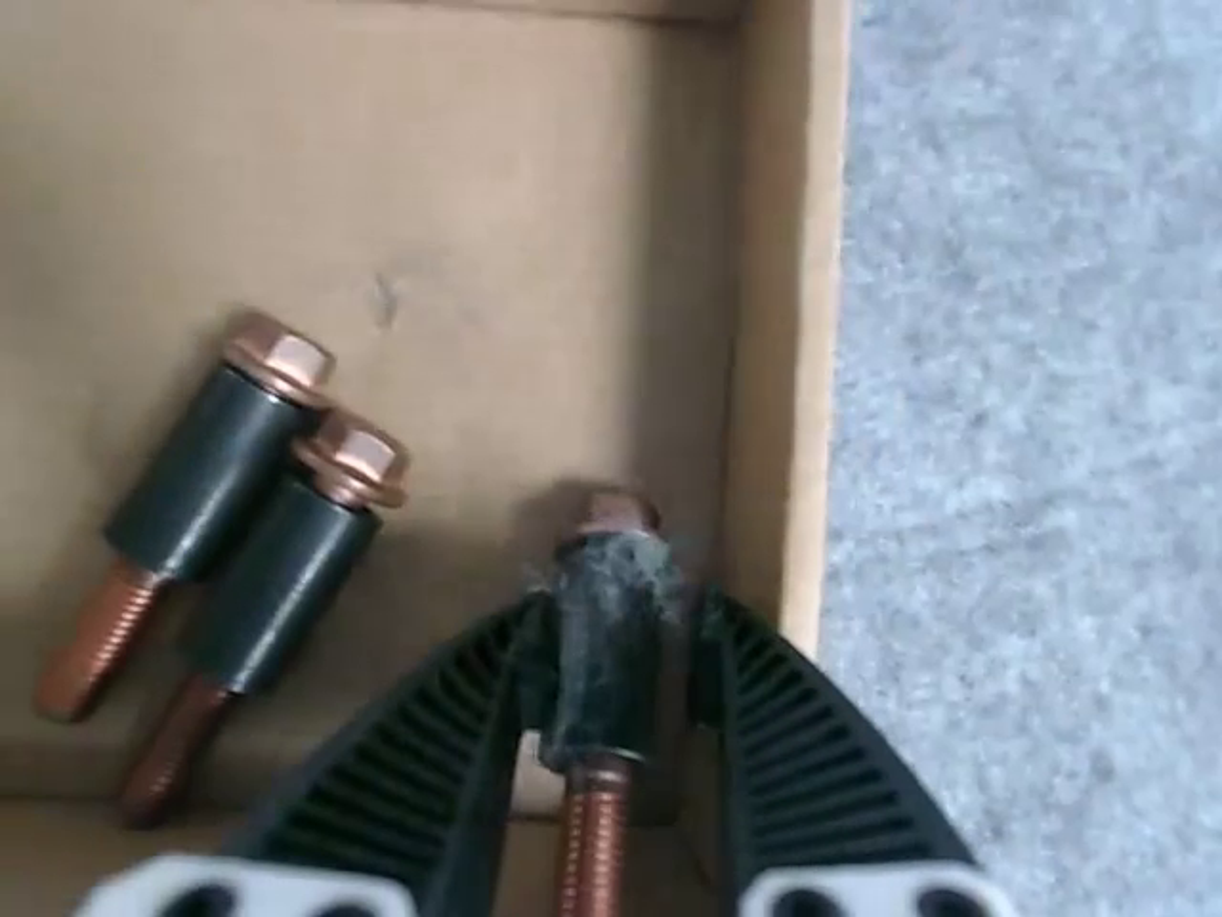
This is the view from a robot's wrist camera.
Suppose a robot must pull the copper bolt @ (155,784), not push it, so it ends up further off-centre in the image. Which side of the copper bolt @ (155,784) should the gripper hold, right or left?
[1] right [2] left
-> 2
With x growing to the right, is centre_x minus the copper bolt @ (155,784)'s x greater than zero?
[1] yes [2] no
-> 1
